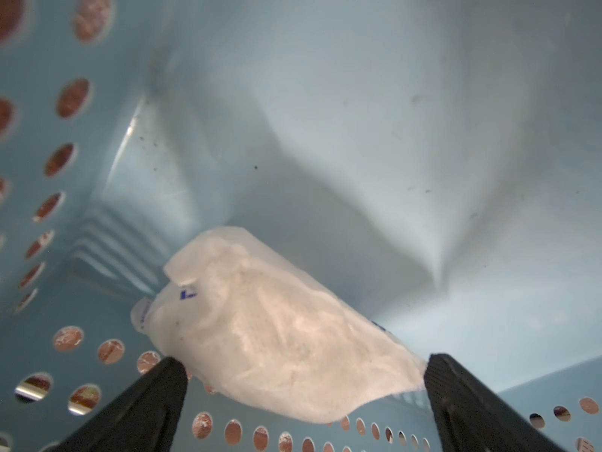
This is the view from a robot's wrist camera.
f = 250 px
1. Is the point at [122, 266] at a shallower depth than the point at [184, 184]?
no
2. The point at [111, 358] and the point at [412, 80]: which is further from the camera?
the point at [111, 358]
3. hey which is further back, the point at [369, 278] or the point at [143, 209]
the point at [369, 278]
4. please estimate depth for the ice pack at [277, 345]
~90 millimeters
